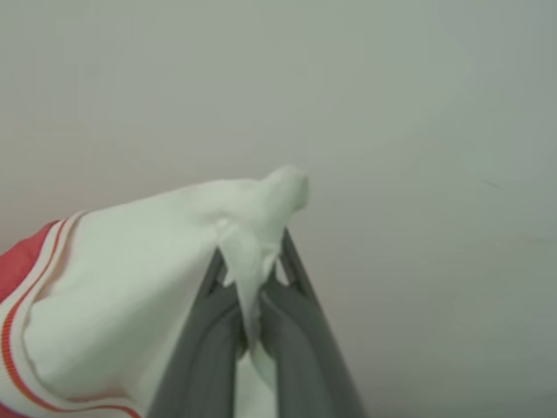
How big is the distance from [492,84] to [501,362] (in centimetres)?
23.1

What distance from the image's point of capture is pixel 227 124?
10.22 inches

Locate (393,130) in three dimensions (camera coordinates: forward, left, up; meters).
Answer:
(0.261, -0.069, 0.048)

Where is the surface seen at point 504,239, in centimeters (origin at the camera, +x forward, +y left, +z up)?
(29.7, -15.3, -2.0)

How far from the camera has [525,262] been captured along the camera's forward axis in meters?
0.307

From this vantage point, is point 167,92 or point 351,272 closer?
point 167,92

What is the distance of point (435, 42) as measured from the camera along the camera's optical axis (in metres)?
0.238

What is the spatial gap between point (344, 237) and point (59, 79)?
20.8 cm

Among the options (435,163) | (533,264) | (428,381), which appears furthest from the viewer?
(428,381)

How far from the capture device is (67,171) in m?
0.275

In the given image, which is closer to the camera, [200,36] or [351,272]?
[200,36]

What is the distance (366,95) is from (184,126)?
11.1 cm

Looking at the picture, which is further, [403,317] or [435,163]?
[403,317]

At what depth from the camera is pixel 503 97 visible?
252 mm

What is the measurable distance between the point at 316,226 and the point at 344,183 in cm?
3.7

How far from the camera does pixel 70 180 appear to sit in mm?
278

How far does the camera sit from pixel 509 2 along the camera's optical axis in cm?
22.8

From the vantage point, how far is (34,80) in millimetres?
246

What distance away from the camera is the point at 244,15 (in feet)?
0.756

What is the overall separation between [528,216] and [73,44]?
0.305 metres

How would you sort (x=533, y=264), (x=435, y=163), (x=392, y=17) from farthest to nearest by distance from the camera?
(x=533, y=264)
(x=435, y=163)
(x=392, y=17)

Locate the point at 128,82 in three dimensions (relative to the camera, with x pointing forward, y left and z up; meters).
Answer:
(0.247, 0.089, 0.076)

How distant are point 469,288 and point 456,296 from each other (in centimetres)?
1.1
